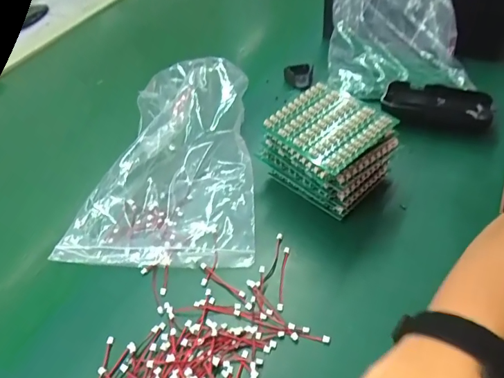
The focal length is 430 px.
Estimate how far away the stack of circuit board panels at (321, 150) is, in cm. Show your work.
Opposite edges: (275, 111), (381, 180)
Actual size ≈ 11.6 cm
Size in pixels = √((381 − 275)² + (180 − 111)²) = 126 px
Depth = focal length × actual size / size in pixels = 430 × 11.6 / 126 = 39.6 cm
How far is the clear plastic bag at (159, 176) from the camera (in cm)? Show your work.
Opposite edges: (185, 60), (185, 267)
Actual size ≈ 20.3 cm
Size in pixels = 267 − 60 = 207 px
Depth = focal length × actual size / size in pixels = 430 × 20.3 / 207 = 42.2 cm
